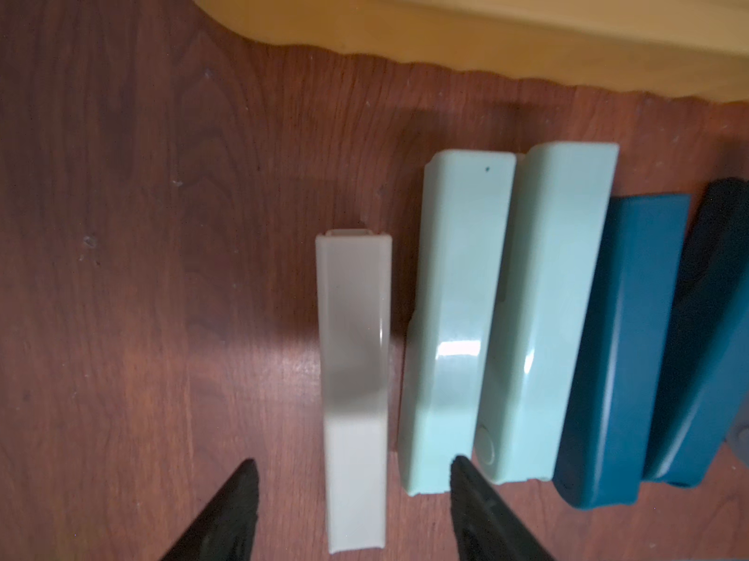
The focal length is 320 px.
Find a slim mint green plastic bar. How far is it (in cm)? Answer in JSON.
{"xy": [566, 172], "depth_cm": 11.1}
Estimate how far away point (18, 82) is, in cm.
12.2
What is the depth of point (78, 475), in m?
0.156
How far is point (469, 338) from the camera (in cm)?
12.2
